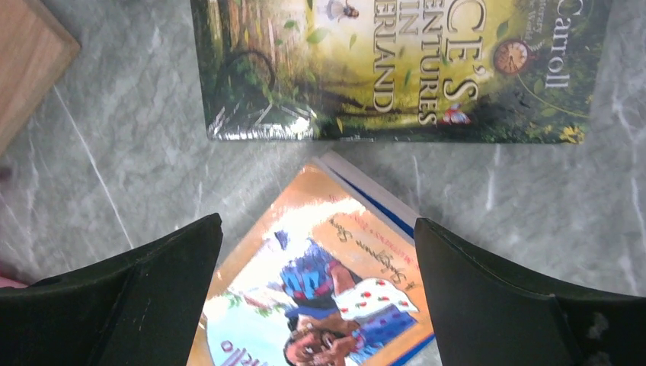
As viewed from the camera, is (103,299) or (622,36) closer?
(103,299)

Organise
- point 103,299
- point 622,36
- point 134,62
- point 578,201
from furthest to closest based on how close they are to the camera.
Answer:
point 134,62 > point 578,201 > point 622,36 > point 103,299

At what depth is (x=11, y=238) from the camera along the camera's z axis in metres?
0.29

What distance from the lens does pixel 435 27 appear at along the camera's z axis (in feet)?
0.56

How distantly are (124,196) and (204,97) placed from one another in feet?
0.38

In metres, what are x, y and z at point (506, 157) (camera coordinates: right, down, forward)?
(0.106, -0.014, 0.196)

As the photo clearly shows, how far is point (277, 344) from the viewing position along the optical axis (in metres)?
0.23

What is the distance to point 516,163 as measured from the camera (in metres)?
0.20

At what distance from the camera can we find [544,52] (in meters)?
0.17

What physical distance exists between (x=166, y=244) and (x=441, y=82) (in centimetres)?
15.3

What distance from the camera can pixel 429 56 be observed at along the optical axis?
17.5 centimetres

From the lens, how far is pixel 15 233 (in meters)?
0.29

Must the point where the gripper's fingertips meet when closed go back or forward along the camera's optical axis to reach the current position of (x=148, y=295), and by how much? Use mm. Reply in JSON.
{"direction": "back", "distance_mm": 59}

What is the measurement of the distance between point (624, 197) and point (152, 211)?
0.32 meters

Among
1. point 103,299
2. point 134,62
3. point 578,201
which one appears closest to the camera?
point 103,299

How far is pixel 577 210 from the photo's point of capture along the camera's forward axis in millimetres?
198

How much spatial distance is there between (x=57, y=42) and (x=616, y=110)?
343 millimetres

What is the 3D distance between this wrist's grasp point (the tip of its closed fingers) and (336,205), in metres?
0.04

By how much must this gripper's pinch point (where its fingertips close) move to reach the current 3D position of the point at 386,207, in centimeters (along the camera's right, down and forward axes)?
(3.9, -0.3, 4.3)

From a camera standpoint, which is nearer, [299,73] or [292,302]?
[299,73]

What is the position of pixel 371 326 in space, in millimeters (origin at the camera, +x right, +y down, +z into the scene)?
(27, 93, 211)

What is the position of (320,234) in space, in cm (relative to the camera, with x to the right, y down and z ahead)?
(-0.5, 3.1, 19.5)

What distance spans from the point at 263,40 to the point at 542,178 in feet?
0.60

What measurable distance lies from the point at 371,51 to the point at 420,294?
0.14m

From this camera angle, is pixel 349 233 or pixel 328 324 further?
pixel 328 324

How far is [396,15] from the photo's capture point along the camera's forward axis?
172mm

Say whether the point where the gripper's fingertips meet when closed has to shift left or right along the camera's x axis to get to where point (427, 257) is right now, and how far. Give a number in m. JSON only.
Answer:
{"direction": "right", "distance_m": 0.044}
